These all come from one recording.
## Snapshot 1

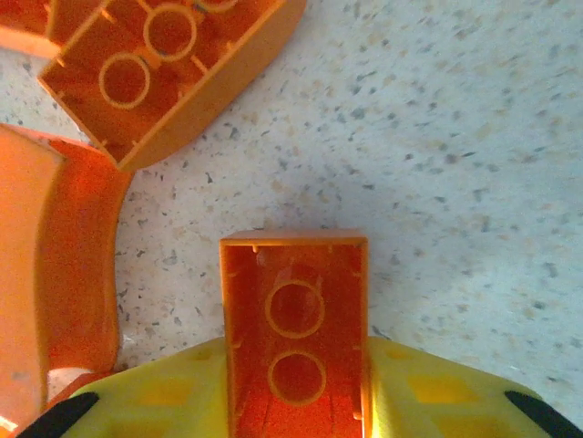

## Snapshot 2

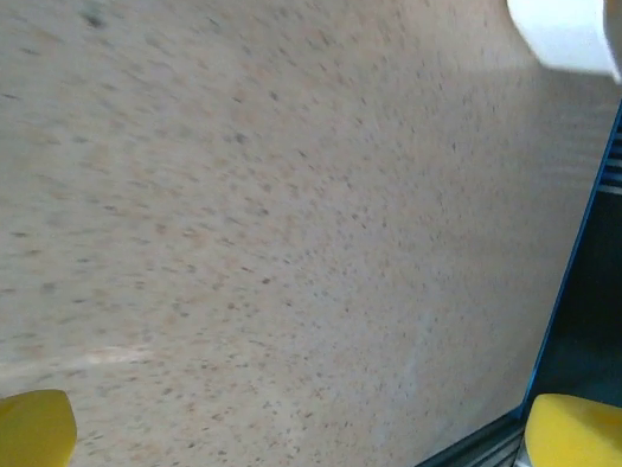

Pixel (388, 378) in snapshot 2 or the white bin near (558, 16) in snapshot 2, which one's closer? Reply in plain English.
The white bin near (558, 16) in snapshot 2 sits closer.

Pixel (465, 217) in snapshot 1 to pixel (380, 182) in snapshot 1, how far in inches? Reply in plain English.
I'd say 1.0 inches.

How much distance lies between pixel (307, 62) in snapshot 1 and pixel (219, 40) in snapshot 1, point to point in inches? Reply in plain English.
~1.1 inches

